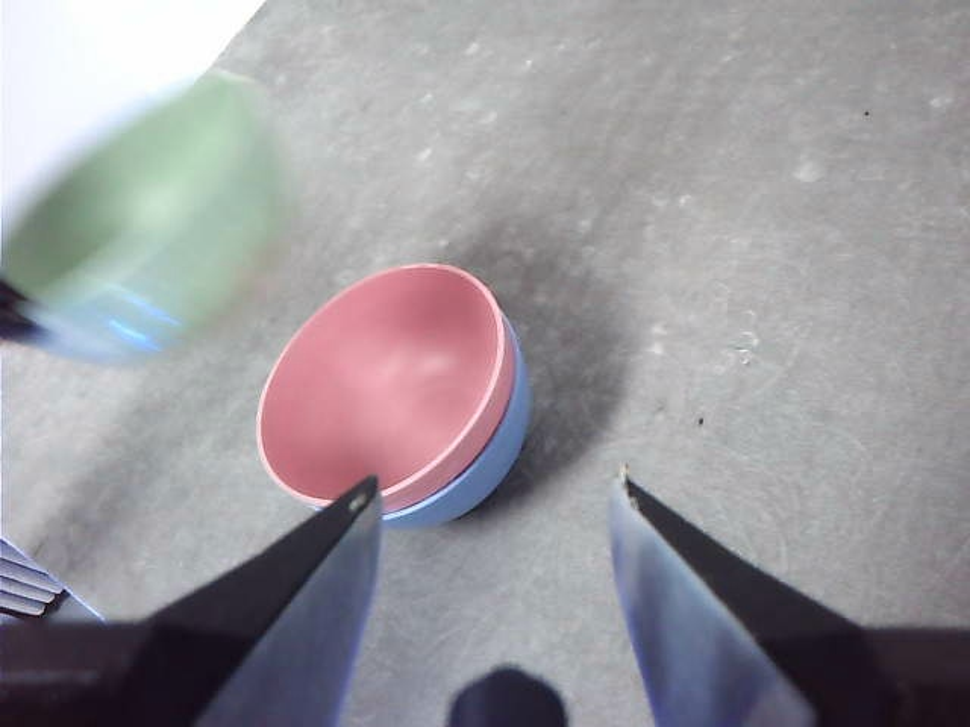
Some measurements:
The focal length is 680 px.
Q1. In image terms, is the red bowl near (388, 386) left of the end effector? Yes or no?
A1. yes

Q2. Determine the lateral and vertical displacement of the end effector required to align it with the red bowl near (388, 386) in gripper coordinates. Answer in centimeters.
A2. To center the red bowl near (388, 386) on the tool axis, the gripper moves 6.8 centimeters to the left and 9.9 centimeters down.

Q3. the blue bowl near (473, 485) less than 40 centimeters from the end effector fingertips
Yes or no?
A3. yes

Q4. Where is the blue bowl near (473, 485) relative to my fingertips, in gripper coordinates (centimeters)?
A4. Move the gripper 1.1 centimeters to the left, 10.8 centimeters down and 17.9 centimeters forward.

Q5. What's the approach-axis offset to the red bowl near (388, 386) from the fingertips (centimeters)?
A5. 28.1 centimeters more.

